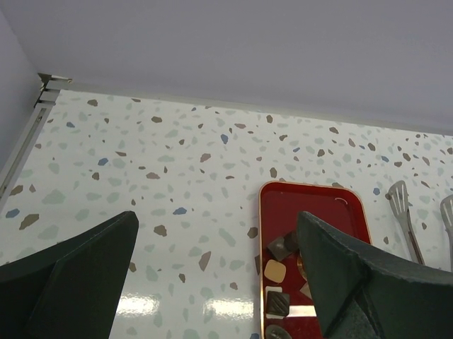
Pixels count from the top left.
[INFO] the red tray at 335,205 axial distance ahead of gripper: 17.6 cm
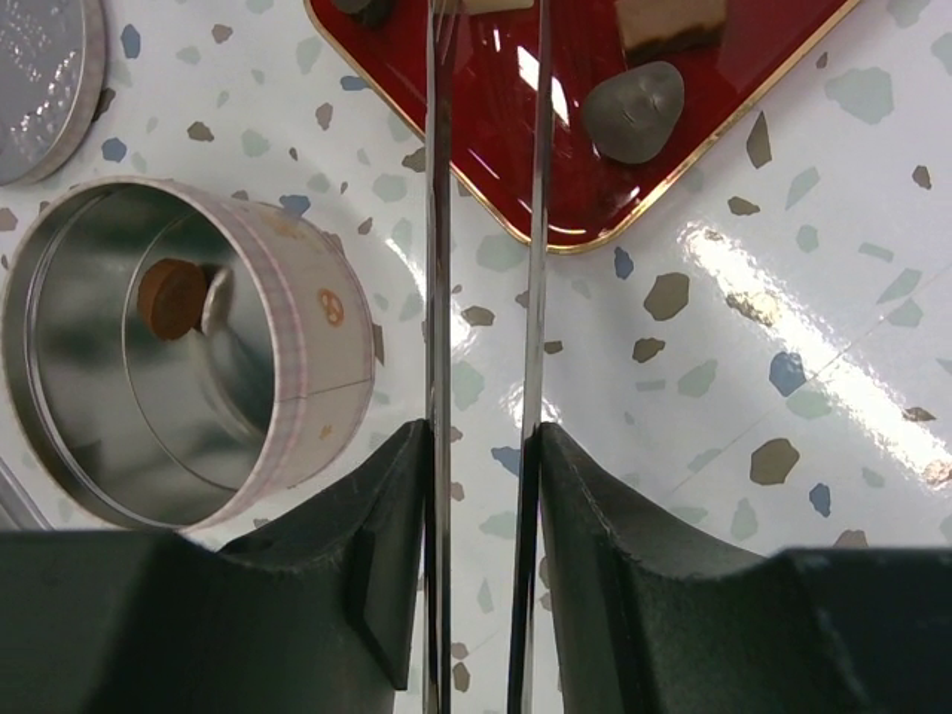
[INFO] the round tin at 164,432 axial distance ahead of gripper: 7.4 cm
